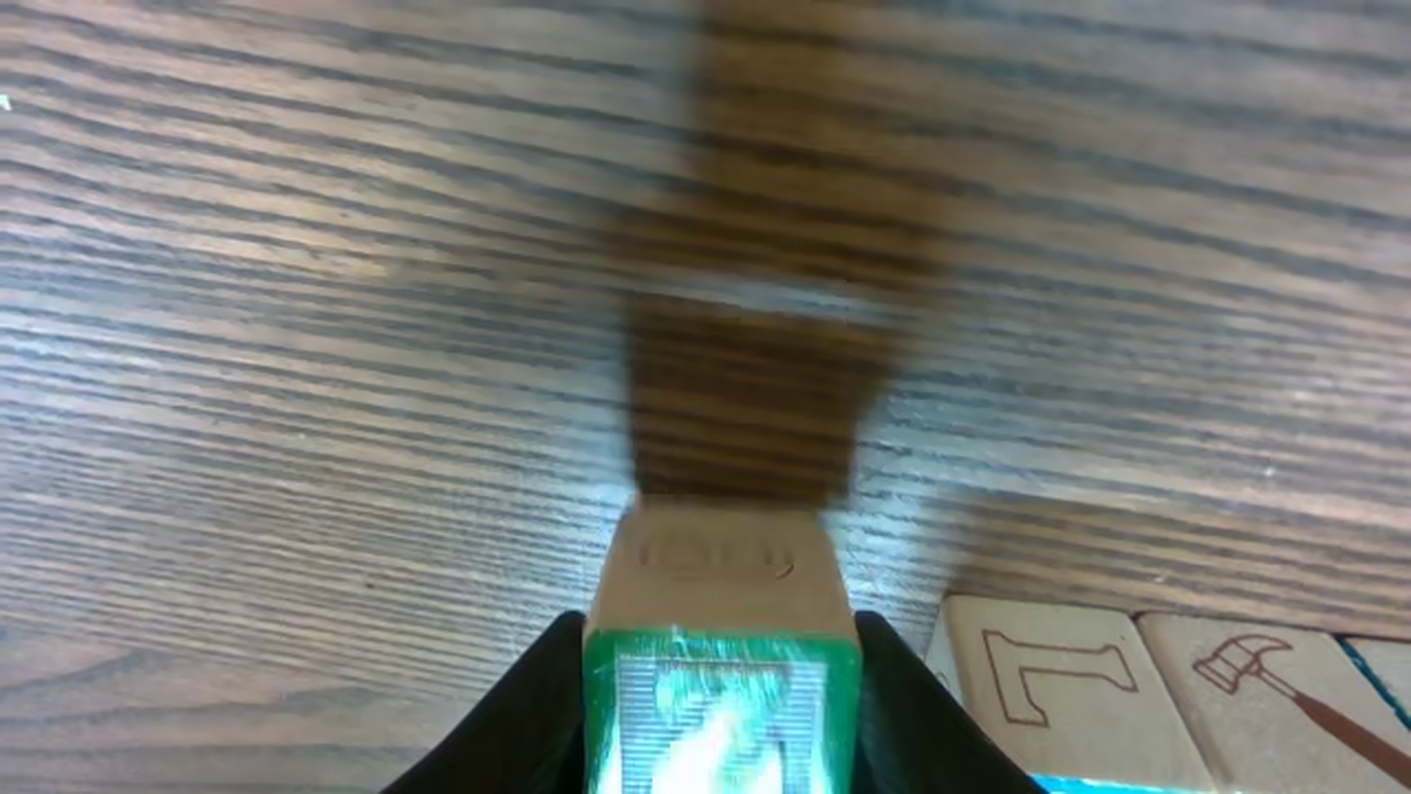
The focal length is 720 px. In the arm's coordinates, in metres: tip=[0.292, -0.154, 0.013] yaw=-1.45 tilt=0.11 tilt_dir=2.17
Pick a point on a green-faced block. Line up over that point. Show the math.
Green-faced block: at (717, 660)
Where the gripper would land: (700, 652)
Error right in the picture ≈ 0.004 m
Error up in the picture ≈ 0.014 m
Picture right, in the arm's axes = (cos(yaw), sin(yaw)) = (cos(-1.45), sin(-1.45)) = (0.121, -0.993)
Picture up, in the arm's axes = (-sin(yaw), cos(yaw)) = (0.993, 0.121)
Move = error right * picture right + error up * picture up = 0.004 * (0.121, -0.993) + 0.014 * (0.993, 0.121) = (0.014, -0.002) m
Goal = tip + move = (0.292, -0.154) + (0.014, -0.002) = (0.306, -0.156) m
Length of the move = sqrt(0.014^2 + (-0.002)^2) = 0.014 m
Already lined up (within 0.02 m)? 0.014 < 0.02, so yes
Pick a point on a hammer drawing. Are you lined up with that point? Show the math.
Hammer drawing: at (1275, 676)
Where the gripper would land: (700, 652)
Error right in the picture ≈ 0.082 m
Error up in the picture ≈ -0.008 m
Picture right, in the arm's axes = (cos(yaw), sin(yaw)) = (cos(-1.45), sin(-1.45)) = (0.121, -0.993)
Picture up, in the arm's axes = (-sin(yaw), cos(yaw)) = (0.993, 0.121)
Move = error right * picture right + error up * picture up = 0.082 * (0.121, -0.993) + (-0.008) * (0.993, 0.121) = (0.002, -0.082) m
Goal = tip + move = (0.292, -0.154) + (0.002, -0.082) = (0.294, -0.236) m
Length of the move = sqrt(0.002^2 + (-0.082)^2) = 0.082 m
Lined up (within 0.02 m)? 0.082 >= 0.02, so no
